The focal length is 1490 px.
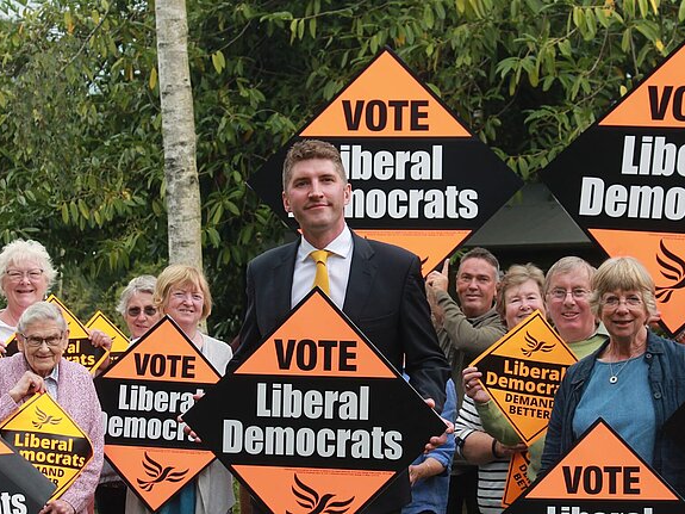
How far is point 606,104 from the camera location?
11.6 meters

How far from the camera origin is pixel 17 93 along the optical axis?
12380 mm

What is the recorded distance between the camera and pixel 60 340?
23.5ft

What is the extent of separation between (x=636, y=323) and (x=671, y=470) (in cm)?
59

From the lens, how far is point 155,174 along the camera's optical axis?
1215 cm

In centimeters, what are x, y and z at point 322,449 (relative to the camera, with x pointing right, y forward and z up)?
(-7, 546, -70)

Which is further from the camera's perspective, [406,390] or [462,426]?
[462,426]

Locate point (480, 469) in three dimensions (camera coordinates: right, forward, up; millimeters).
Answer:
(684, 7376, -1050)

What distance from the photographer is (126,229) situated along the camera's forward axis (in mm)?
12746

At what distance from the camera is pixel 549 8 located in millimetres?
11269

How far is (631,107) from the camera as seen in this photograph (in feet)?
22.2

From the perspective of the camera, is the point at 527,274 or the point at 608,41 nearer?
the point at 527,274

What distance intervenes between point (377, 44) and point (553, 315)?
458 centimetres

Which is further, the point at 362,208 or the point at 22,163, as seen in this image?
the point at 22,163

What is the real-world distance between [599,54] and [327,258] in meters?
6.44

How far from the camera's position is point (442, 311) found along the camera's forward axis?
305 inches

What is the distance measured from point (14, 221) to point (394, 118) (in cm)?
637

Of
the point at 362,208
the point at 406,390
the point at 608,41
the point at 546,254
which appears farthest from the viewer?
the point at 546,254

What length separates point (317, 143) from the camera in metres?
5.54

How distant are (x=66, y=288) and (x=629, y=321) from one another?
15621 mm

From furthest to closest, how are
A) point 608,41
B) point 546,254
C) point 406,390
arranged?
point 546,254
point 608,41
point 406,390

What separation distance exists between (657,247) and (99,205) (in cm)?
652

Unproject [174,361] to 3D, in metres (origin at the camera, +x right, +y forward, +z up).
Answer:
(-0.85, 7.55, -0.53)
